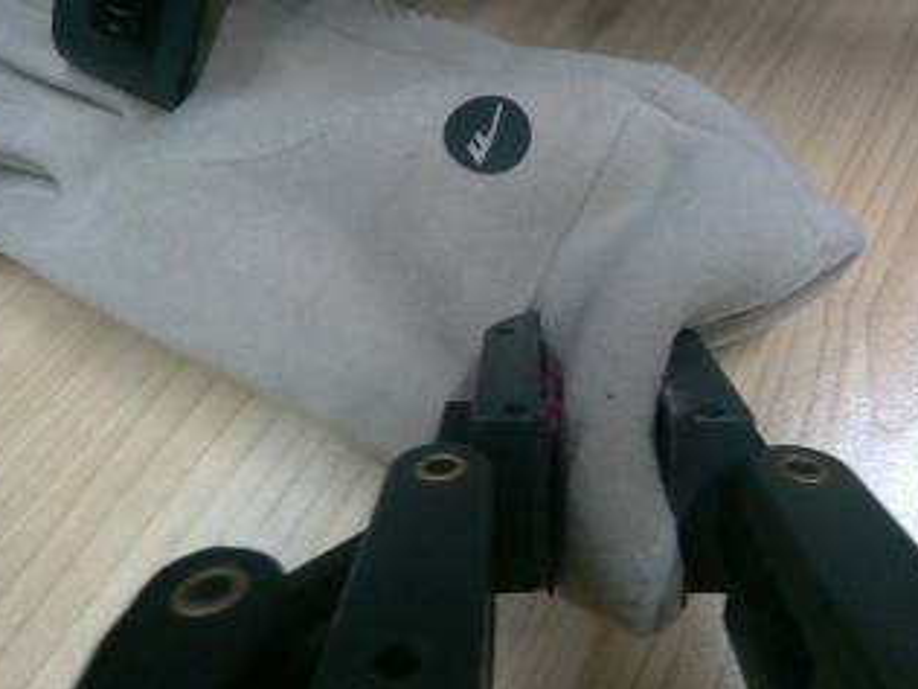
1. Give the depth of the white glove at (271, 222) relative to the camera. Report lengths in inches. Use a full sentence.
The distance from the camera to the white glove at (271, 222) is 5.2 in.
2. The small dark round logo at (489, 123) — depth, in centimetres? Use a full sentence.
In this image, the depth of the small dark round logo at (489, 123) is roughly 12.7 cm.
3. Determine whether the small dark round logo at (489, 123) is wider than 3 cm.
No
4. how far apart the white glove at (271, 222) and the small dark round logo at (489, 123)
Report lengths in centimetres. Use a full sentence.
The Euclidean distance from the white glove at (271, 222) to the small dark round logo at (489, 123) measures 5.0 cm.
